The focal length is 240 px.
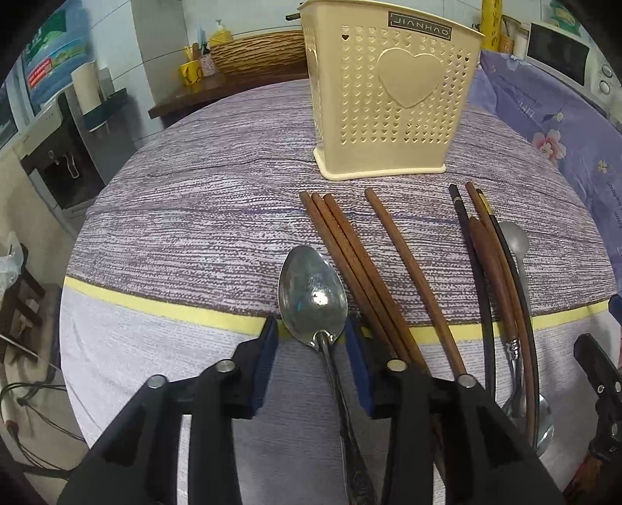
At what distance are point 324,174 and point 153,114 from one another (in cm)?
76.1

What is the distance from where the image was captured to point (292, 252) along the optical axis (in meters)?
0.140

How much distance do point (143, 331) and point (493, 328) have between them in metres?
0.233

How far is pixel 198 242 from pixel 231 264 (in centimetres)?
3.8

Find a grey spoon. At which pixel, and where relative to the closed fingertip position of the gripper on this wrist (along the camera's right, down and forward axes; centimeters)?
[513,241], offset (17.9, -5.2, 2.4)

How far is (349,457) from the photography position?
85 mm

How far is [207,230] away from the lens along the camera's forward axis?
17.6 centimetres

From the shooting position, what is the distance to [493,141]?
10.40 inches

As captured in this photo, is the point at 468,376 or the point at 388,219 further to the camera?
the point at 388,219

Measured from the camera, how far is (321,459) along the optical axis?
0.286 feet

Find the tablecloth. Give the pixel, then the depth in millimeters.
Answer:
[194, 214], 185 millimeters

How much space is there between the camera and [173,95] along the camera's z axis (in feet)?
1.945

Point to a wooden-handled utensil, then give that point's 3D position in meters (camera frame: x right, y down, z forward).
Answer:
(490, 268), at (0.119, 0.005, 0.127)

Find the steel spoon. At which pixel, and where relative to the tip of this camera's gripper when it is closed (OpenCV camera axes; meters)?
(313, 299), offset (0.001, -0.014, -0.006)

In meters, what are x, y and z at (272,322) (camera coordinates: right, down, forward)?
(-0.019, 0.029, 0.110)

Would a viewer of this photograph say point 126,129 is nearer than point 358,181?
No

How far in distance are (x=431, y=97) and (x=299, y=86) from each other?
38.0cm

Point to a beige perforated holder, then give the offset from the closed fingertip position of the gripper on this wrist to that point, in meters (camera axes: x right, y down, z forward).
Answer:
(389,97), offset (0.058, -0.157, 0.010)

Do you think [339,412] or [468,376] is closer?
[468,376]

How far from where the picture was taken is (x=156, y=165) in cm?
25.3

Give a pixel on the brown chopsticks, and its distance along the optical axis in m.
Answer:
[350,249], 0.152 m

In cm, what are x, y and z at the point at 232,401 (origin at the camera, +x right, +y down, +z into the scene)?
(-2.4, 4.3, 6.2)

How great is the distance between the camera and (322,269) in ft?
0.434
